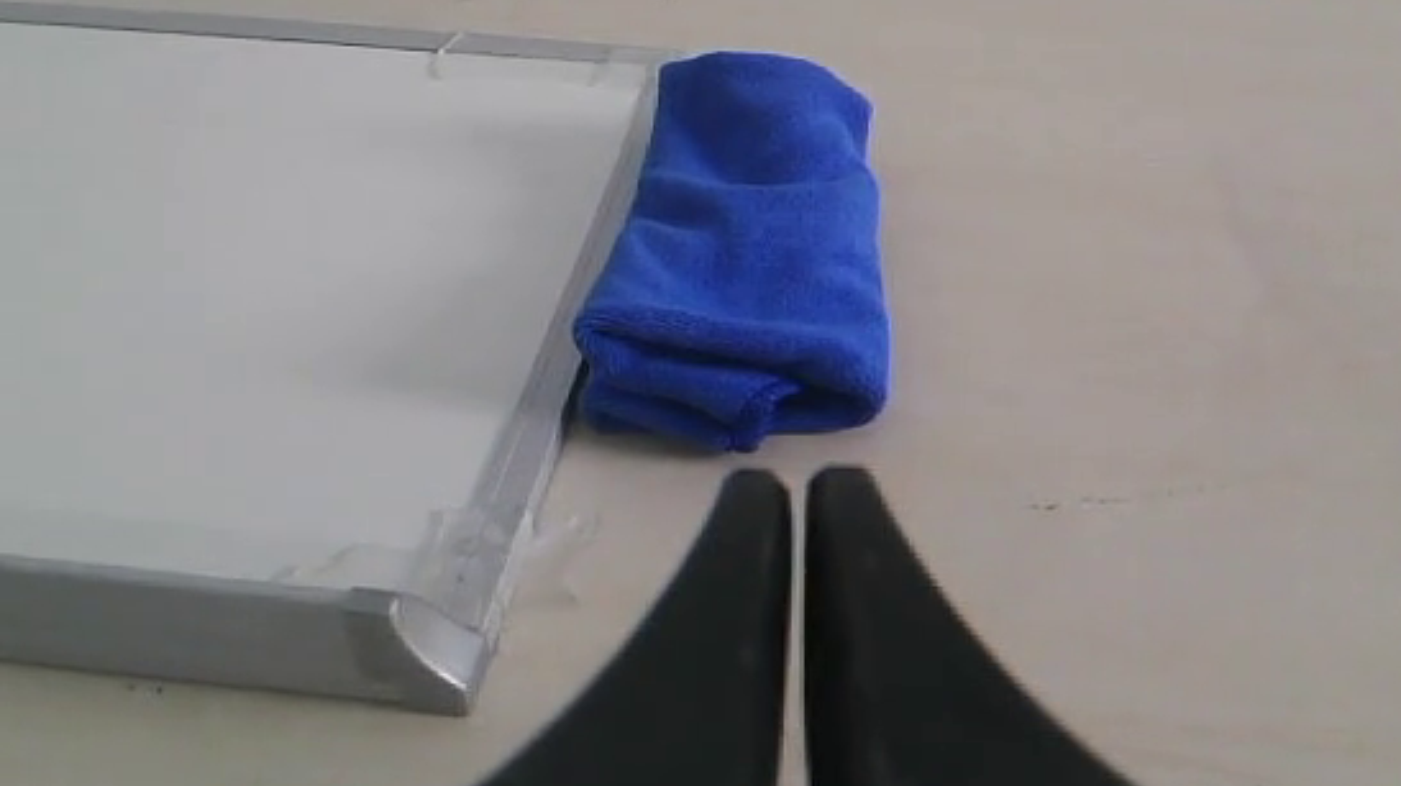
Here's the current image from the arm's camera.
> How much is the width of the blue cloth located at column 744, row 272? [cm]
Maybe 8.5 cm.
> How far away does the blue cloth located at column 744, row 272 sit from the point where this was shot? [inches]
Close to 14.9 in.
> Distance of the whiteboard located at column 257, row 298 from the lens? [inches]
The camera is 15.9 in from the whiteboard located at column 257, row 298.
